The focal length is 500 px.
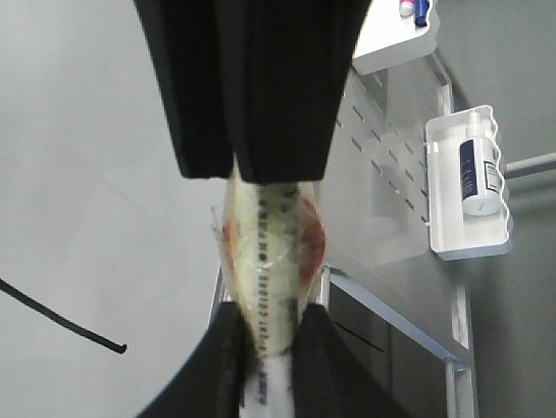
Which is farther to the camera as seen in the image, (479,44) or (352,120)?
(479,44)

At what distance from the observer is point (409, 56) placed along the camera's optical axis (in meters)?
0.481

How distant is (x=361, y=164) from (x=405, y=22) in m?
0.148

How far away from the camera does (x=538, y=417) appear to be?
842 millimetres

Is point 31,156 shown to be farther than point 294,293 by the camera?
Yes

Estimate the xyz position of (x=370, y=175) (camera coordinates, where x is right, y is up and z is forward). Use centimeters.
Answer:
(8.9, 3.2, 48.5)

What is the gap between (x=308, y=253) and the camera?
0.107 meters

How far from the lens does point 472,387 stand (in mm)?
548

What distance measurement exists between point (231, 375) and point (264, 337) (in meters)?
0.021

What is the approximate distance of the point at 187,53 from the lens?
0.081 metres

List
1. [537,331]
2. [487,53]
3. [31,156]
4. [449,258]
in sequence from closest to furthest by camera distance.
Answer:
[31,156] → [449,258] → [537,331] → [487,53]

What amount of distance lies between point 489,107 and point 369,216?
27.2 cm

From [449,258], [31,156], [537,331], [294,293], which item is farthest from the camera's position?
[537,331]

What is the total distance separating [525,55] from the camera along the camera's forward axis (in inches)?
46.35

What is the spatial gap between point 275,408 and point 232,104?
0.063m

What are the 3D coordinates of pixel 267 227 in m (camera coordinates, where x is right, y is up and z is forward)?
(-0.002, -0.004, 0.096)

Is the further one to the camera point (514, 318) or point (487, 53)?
point (487, 53)

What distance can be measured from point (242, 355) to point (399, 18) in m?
0.475

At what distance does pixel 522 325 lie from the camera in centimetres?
91.5

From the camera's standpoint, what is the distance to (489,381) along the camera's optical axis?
90.5 cm

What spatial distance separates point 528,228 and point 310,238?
1002 mm

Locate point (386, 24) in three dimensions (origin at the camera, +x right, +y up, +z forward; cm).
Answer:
(10.8, 18.5, 50.3)

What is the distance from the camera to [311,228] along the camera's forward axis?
107 millimetres
